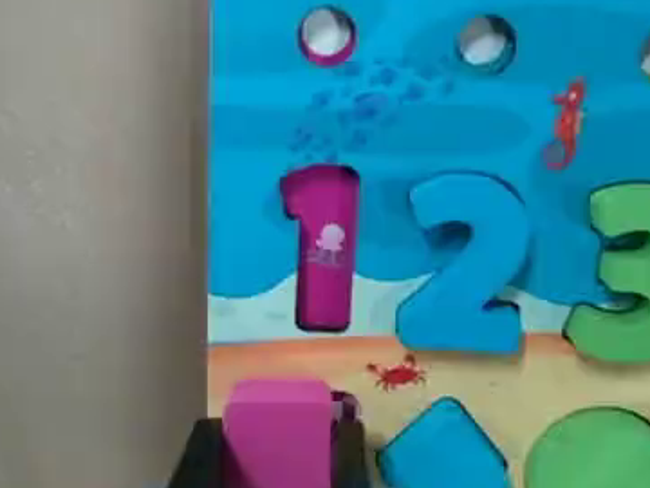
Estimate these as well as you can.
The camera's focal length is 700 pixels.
The z-distance from the camera to point (419, 380) is 6.4 inches.
The z-distance from the camera to the pink block located at (278, 456) is 5.5 inches.
The z-distance from the camera to point (309, 234) is 6.1 inches.
The z-distance from the camera to point (139, 469) is 7.2 inches.
The z-distance from the camera to point (371, 6) is 5.6 inches.
The z-distance from the camera to point (230, 132) is 5.9 inches.
